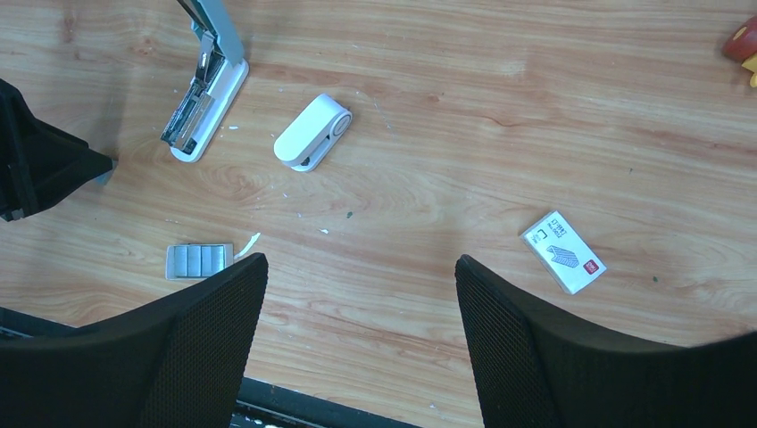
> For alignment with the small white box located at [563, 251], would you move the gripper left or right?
For the small white box located at [563, 251], it's right.
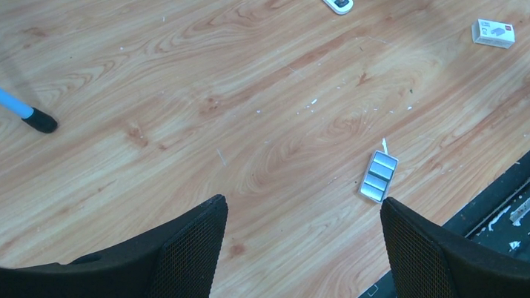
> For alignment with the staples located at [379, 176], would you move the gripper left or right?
For the staples located at [379, 176], it's right.
